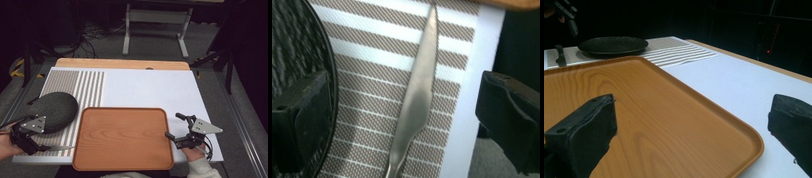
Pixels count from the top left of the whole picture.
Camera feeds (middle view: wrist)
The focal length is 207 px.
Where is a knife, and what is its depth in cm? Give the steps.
Location: (418, 95)
Edge pixels: (402, 104), (428, 111)
Size in the image = sqrt((428 - 402)^2 + (111 - 104)^2) = 27 px
Actual size ≈ 2.0 cm
Distance from the camera = focal length * actual size / size in the image = 207 * 2.0 / 27 = 15.3 cm
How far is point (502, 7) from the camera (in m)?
0.15
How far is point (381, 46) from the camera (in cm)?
15.9
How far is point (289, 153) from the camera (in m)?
0.07
